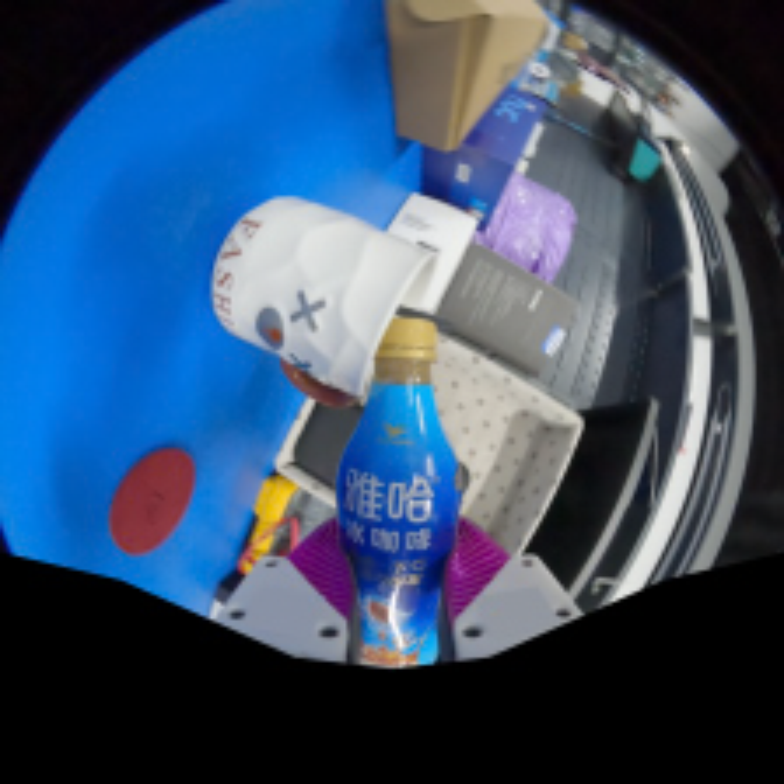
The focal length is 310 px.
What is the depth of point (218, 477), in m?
0.228
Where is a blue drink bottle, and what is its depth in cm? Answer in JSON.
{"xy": [397, 477], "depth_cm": 10.2}
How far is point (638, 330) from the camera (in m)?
0.656
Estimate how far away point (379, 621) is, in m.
0.105
